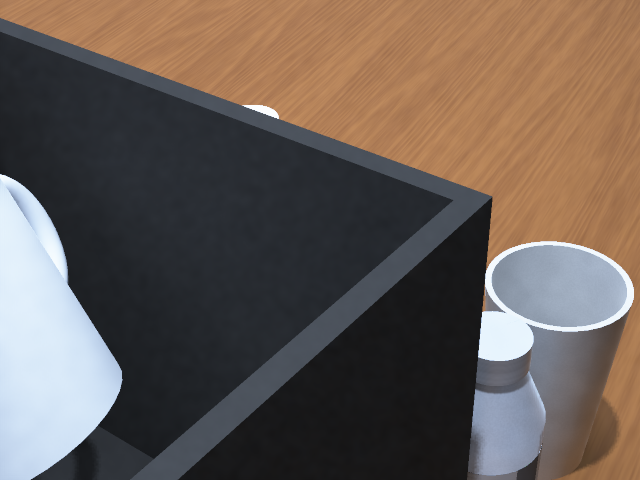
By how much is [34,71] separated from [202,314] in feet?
0.402

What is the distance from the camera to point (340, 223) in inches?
15.51

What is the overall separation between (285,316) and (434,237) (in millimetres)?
115

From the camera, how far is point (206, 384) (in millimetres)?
498

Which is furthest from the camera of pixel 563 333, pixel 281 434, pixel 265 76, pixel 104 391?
pixel 265 76

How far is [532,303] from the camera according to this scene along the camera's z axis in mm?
550

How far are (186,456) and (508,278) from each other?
296mm

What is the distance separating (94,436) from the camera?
22.63 inches

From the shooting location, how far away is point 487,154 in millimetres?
802

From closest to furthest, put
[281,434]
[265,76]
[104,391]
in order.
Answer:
[281,434]
[104,391]
[265,76]

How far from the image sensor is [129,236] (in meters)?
0.479

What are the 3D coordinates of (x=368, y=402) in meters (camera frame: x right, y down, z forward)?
(0.014, 0.049, 0.334)

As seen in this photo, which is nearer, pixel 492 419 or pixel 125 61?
pixel 492 419

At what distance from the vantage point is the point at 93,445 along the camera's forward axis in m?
0.570

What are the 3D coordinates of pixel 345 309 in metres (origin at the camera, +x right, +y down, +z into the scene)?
(0.007, 0.019, 0.312)

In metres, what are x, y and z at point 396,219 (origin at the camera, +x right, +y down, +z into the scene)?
(0.026, -0.007, 0.376)

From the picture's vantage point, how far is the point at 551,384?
50.5cm

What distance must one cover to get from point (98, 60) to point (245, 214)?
0.087m

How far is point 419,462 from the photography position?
38.6cm

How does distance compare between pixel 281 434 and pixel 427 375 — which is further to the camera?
pixel 427 375

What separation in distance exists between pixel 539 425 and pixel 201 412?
15.6 cm

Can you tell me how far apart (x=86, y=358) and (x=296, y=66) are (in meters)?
0.556

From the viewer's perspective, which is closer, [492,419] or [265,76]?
[492,419]
